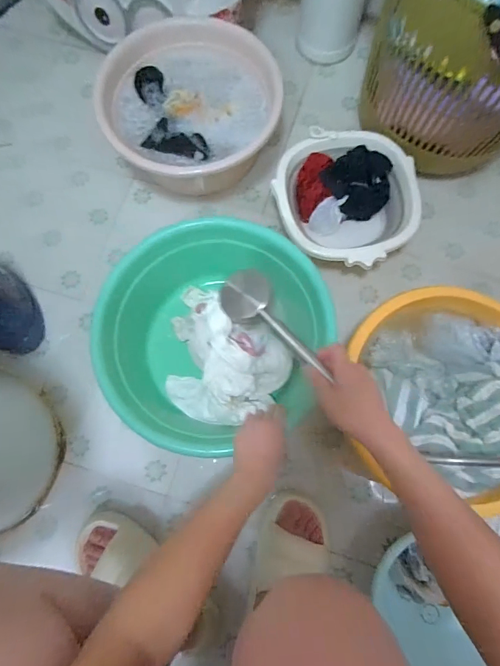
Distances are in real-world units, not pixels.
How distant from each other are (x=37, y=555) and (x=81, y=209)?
2.177 feet

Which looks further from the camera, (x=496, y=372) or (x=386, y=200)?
(x=386, y=200)

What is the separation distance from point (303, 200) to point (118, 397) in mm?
526

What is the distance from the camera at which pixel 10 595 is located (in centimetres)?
30.6

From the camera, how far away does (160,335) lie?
28.30 inches

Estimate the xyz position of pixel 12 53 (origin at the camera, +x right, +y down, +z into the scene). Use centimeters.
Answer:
(-55.6, -65.5, 84.2)

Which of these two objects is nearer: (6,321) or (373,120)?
(6,321)

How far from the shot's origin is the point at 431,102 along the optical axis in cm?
60.7

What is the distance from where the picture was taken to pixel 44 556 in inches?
23.96

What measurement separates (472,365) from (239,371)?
1.269 feet

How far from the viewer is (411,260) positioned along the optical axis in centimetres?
74.4

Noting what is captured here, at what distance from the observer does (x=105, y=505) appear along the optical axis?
2.158ft

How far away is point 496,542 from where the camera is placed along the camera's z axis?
1.039 ft

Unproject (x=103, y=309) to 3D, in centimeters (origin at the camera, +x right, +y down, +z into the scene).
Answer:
(-23.6, -3.8, 57.9)

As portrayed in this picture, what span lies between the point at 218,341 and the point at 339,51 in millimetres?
771

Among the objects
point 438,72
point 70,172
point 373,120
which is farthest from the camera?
point 70,172

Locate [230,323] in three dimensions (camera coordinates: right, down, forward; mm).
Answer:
(-32, -16, 605)

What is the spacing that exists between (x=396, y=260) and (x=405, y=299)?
0.694 feet

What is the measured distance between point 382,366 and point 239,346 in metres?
0.242

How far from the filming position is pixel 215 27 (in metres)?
0.721

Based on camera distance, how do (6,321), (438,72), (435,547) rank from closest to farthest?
(435,547)
(438,72)
(6,321)

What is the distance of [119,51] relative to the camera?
0.715 metres

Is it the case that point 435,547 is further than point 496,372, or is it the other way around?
point 496,372
